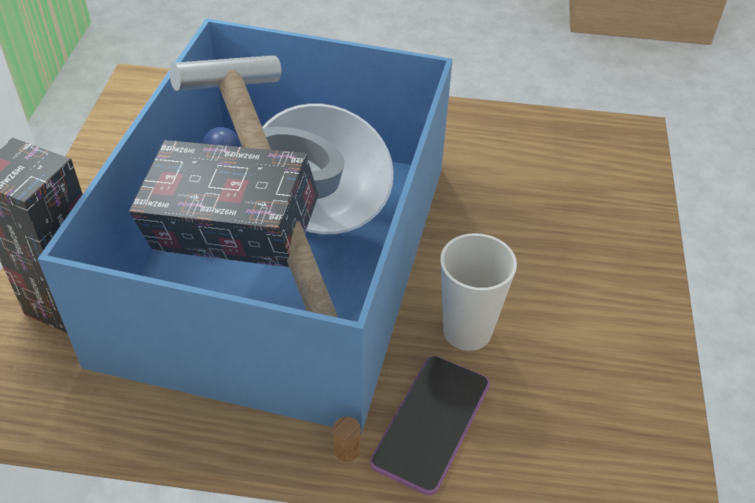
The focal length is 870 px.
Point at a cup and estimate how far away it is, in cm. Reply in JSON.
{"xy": [469, 303], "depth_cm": 85.7}
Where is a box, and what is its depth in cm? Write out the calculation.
Position in the image: (225, 201)
Opposite edges: (139, 190), (313, 212)
Size in the image = sqrt((313 - 139)^2 + (212 - 190)^2) = 175 px
True size: about 16.6 cm
Depth = focal length * true size / size in the image = 870 * 16.6 / 175 = 82.5 cm
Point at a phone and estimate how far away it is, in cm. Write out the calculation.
Position in the image: (430, 425)
Opposite edges: (399, 408), (463, 440)
Size in the image = sqrt((463 - 399)^2 + (440 - 408)^2) = 72 px
True size: about 7.0 cm
Depth = focal length * true size / size in the image = 870 * 7.0 / 72 = 84.6 cm
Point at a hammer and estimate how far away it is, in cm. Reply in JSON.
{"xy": [255, 138], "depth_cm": 84.4}
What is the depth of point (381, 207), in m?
0.96
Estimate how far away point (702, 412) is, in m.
0.88
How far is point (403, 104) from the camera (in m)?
1.05
